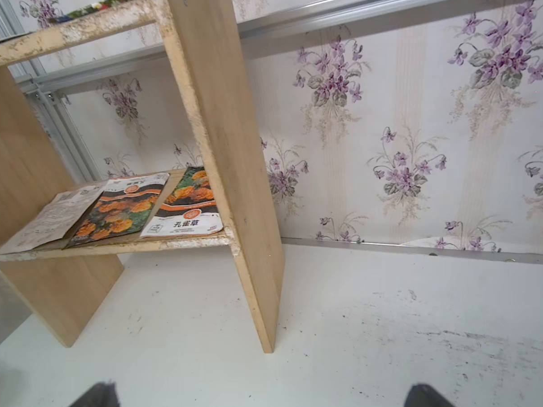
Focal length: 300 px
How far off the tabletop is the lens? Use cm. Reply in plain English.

The camera is at 40.7 centimetres.

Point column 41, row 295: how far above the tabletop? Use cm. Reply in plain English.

It's 11.3 centimetres up.

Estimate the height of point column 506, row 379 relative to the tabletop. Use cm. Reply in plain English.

Its height is 0.0 centimetres.

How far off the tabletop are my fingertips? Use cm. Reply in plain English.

The drop is 31.3 centimetres.

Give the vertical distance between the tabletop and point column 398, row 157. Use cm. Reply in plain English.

Its height is 15.2 centimetres.

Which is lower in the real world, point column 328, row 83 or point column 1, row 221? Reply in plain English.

It's point column 1, row 221.

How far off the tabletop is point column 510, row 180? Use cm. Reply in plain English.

It's 10.1 centimetres up.

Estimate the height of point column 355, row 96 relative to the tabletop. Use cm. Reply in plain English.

Its height is 25.7 centimetres.

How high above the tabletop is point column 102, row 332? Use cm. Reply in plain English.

Its height is 0.0 centimetres.

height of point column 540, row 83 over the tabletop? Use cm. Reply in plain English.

It's 24.2 centimetres up.

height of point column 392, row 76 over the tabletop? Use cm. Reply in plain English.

It's 27.8 centimetres up.

